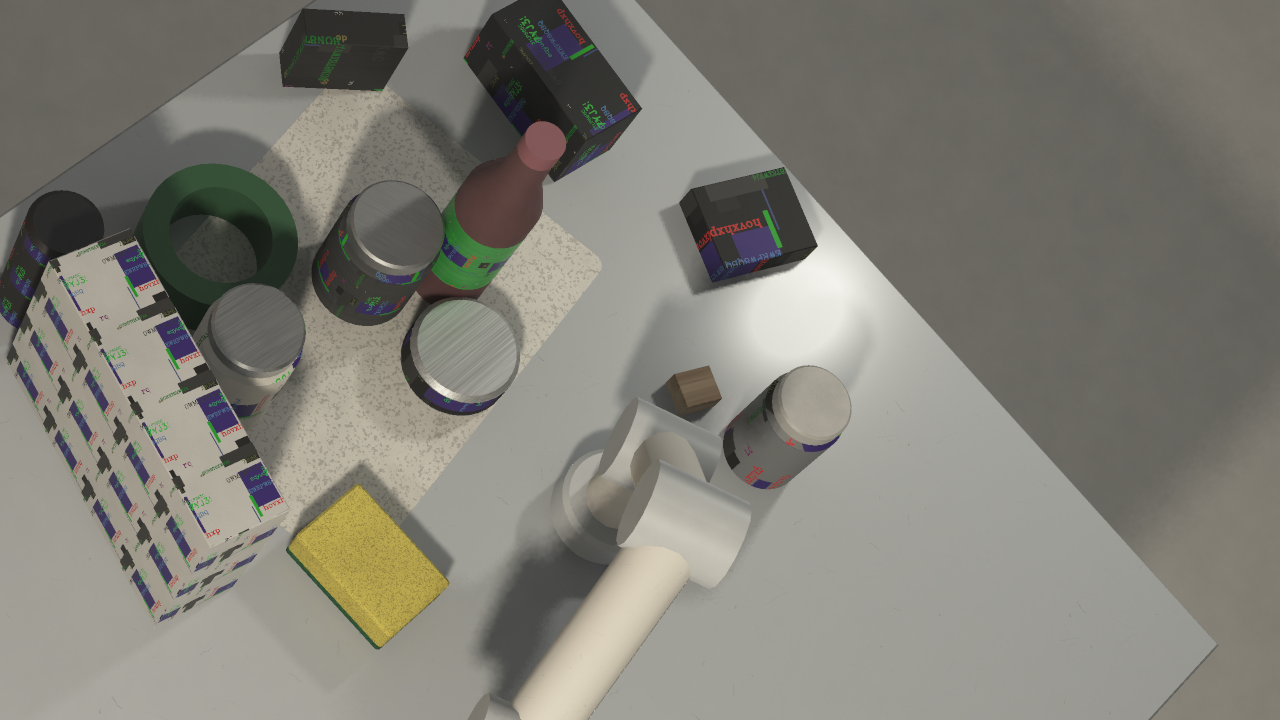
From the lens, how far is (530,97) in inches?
87.01

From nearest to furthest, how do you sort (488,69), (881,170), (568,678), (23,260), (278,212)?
1. (568,678)
2. (23,260)
3. (278,212)
4. (488,69)
5. (881,170)

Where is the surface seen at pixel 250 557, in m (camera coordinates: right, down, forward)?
(-0.265, 0.134, 1.948)

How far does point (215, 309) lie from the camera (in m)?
1.96

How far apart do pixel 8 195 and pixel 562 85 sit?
3.637 ft

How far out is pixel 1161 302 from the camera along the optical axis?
142.28 inches

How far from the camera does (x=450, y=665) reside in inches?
81.10

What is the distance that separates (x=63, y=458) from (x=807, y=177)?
5.352 ft

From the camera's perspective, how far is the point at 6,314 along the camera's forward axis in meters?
2.03

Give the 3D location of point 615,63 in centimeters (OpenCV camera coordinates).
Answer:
(-2.0, -23.9, 230.8)

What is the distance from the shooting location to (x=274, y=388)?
78.35 inches

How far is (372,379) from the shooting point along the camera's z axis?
2.12 meters

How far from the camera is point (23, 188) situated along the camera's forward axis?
3116 millimetres

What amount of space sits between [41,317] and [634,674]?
0.51 m

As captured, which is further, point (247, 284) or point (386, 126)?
point (386, 126)

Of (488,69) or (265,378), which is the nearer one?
(265,378)

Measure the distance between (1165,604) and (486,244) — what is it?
2.118 ft
